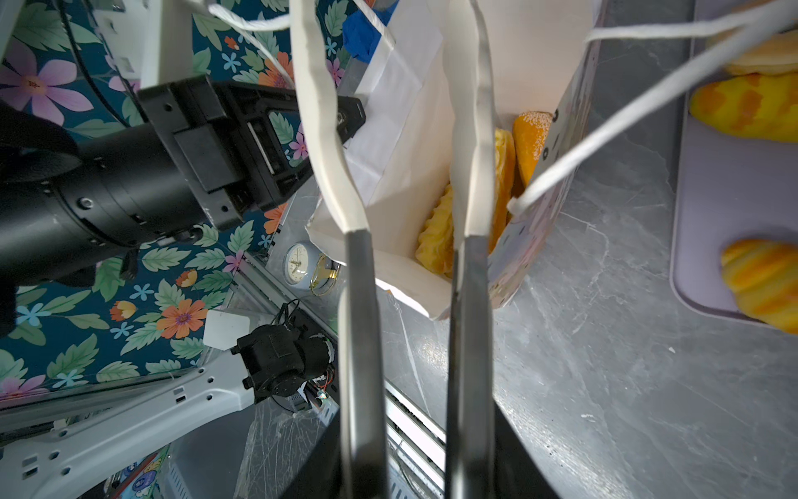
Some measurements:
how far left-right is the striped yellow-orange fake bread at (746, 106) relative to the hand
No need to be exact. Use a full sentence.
To line the gripper up with the striped yellow-orange fake bread at (746, 106), it needs to move 33 cm right.
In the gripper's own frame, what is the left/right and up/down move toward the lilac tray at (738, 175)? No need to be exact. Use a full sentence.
For the TCP to aim directly at the lilac tray, the required in-plane correction is 35 cm right and 1 cm up.
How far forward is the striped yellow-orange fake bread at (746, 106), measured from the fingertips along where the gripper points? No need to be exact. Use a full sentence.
The striped yellow-orange fake bread at (746, 106) lies ahead of the gripper tips, along the gripper axis, by 24 cm.
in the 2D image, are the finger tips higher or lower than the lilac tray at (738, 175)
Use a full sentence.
In the 2D image, the finger tips appear lower than the lilac tray at (738, 175).
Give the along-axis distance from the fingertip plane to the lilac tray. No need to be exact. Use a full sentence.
The forward distance from the fingertips along the gripper's axis to the lilac tray is 23 cm.
